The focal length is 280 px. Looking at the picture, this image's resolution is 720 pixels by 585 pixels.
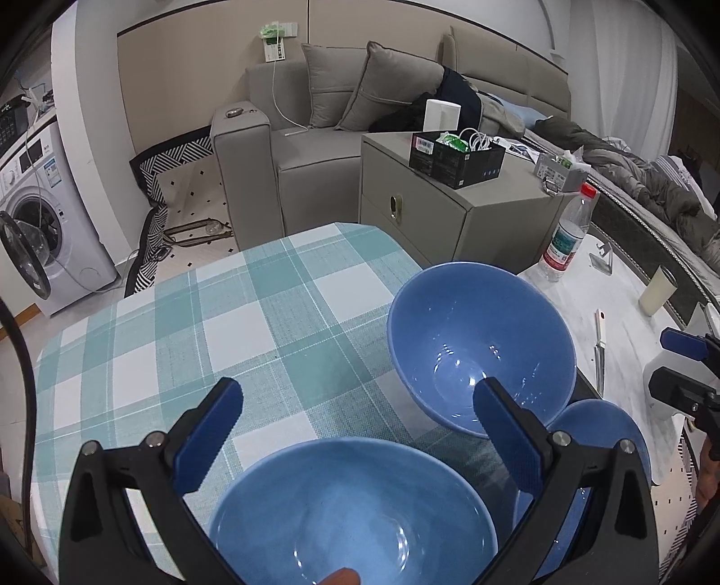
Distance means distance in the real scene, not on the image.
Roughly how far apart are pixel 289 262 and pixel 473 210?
1.006ft

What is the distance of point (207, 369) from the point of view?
26.0cm

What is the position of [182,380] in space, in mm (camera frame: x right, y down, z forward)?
(-192, 89, 248)

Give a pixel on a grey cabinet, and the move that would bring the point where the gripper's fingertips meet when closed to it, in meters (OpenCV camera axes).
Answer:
(455, 207), offset (0.172, -0.197, 0.322)

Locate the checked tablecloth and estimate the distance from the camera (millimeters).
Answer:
[189, 342], 280 millimeters

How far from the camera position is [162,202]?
1.262 meters

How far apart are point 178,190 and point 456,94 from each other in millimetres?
1571

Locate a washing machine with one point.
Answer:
(41, 225)

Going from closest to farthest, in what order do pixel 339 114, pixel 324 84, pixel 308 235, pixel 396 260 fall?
1. pixel 396 260
2. pixel 308 235
3. pixel 324 84
4. pixel 339 114

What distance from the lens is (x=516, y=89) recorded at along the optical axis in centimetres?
145.9

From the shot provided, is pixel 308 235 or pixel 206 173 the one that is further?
pixel 206 173

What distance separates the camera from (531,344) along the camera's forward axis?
227 mm

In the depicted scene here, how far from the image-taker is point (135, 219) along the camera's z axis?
99.9 cm

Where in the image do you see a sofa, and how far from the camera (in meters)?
(288, 149), 0.927 meters

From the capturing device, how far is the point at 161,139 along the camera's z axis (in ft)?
3.386

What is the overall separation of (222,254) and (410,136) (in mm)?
860

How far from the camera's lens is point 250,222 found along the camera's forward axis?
91.2 centimetres

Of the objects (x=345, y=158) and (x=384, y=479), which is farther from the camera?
(x=345, y=158)

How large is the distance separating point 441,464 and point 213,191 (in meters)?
1.728

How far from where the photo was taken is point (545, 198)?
485mm

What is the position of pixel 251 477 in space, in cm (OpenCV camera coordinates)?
(-6.2, 10.3, 12.7)
